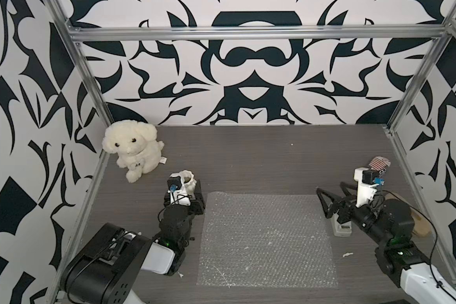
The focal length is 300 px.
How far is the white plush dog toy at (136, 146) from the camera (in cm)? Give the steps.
True span ≈ 22.2 cm
Edges: (117, 121), (154, 171)
Apparent span = √((154 − 117)² + (171 − 121)²) = 62 px
Depth = focal length × true span ÷ apparent span = 300 × 22.2 ÷ 62 = 107.4 cm
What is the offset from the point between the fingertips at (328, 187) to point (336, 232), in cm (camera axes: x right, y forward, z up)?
5.8, 11.7, -15.2
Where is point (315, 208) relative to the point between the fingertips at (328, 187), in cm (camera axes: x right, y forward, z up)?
1.0, 18.1, -8.9
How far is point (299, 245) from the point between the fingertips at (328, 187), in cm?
22.2
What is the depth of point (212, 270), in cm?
86.1
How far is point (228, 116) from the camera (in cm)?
124.6
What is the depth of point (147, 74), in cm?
108.3
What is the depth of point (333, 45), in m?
1.00
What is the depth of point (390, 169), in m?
1.08
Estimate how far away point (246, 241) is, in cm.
92.0
